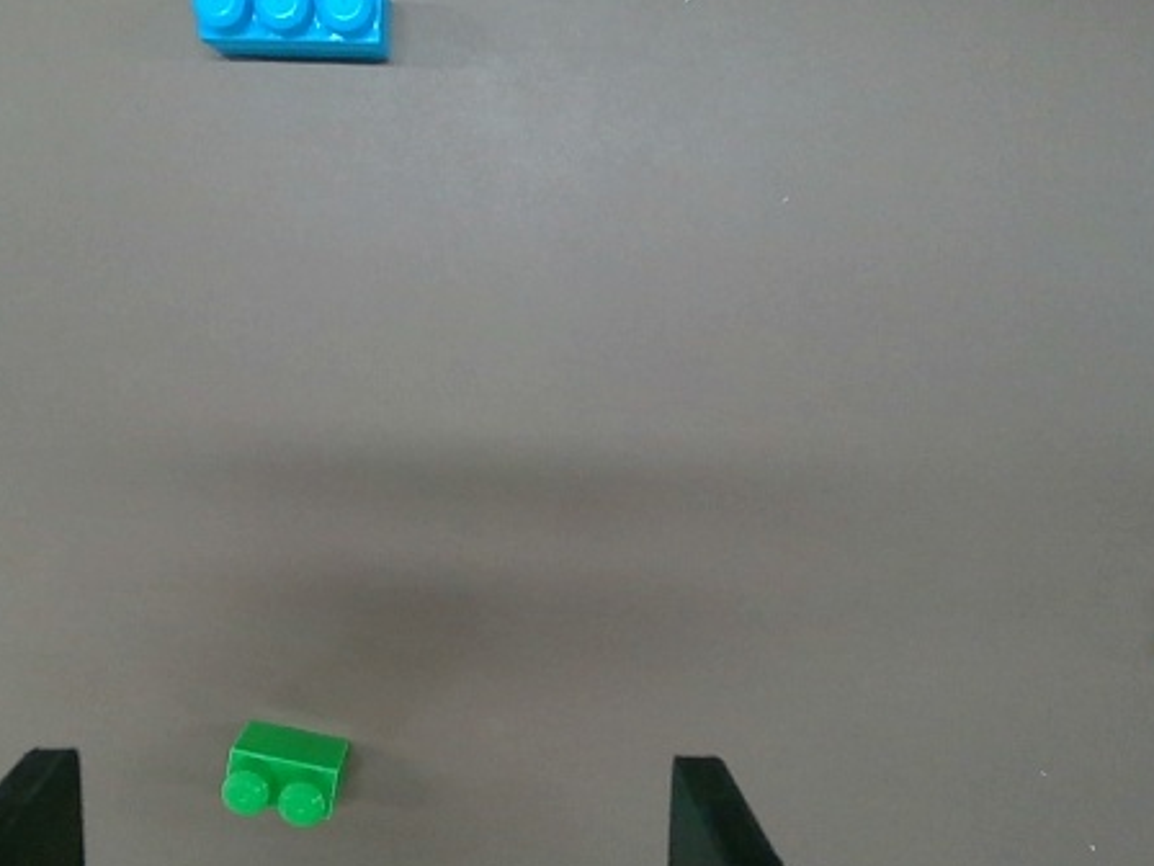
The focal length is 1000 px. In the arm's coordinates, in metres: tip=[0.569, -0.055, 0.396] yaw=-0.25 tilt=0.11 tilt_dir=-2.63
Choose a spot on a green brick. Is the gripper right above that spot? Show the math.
Green brick: at (287, 771)
Where the gripper would land: (481, 393)
Error right in the picture ~ -0.109 m
Error up in the picture ~ -0.205 m
Picture right, in the arm's axes = (cos(yaw), sin(yaw)) = (cos(-0.25), sin(-0.25)) = (0.969, -0.247)
Picture up, in the arm's axes = (-sin(yaw), cos(yaw)) = (0.247, 0.969)
Move = error right * picture right + error up * picture up = -0.109 * (0.969, -0.247) + (-0.205) * (0.247, 0.969) = (-0.156, -0.172) m
Target = tip + move = (0.569, -0.055) + (-0.156, -0.172) = (0.413, -0.227) m
Length of the move = sqrt((-0.156)**2 + (-0.172)**2) = 0.232 m
Lined up (within 0.02 m)? 0.232 >= 0.02, so no
